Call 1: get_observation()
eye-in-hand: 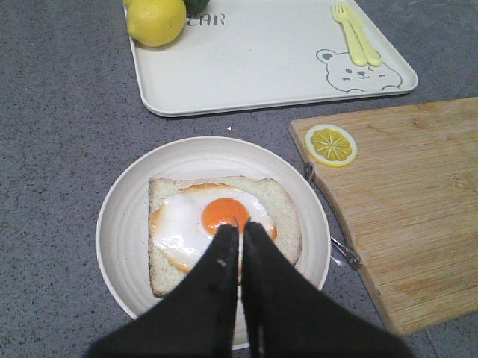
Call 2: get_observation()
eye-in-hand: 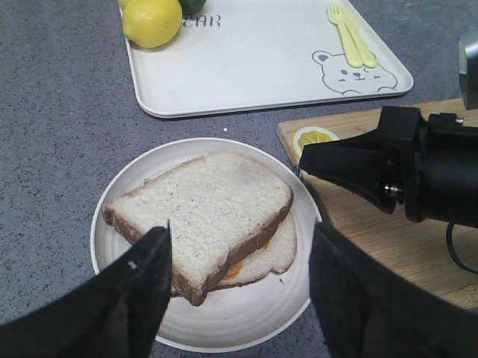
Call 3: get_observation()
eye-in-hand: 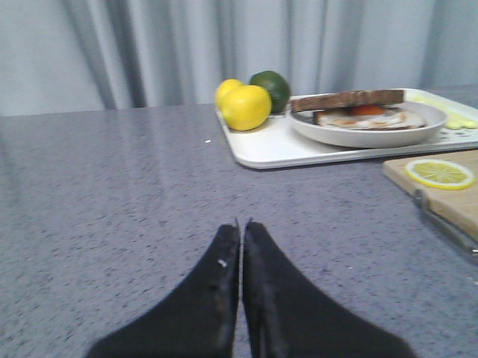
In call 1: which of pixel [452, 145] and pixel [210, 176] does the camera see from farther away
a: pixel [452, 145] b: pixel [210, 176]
a
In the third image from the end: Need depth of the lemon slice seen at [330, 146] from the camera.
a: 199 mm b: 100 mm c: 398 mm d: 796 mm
c
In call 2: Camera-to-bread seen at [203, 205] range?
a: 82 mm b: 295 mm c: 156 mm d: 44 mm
b
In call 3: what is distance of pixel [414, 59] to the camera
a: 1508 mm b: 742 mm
b
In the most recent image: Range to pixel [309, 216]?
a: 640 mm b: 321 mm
b
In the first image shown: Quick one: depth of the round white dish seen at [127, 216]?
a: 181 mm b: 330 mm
b
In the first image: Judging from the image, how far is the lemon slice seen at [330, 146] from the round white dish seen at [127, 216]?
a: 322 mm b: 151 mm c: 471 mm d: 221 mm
d
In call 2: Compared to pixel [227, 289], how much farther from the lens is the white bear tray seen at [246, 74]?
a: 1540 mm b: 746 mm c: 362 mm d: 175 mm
d
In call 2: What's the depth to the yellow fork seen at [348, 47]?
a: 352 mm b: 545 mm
b
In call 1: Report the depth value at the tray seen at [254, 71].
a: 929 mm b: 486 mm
b
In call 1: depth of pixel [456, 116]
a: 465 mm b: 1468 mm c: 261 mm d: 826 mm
a
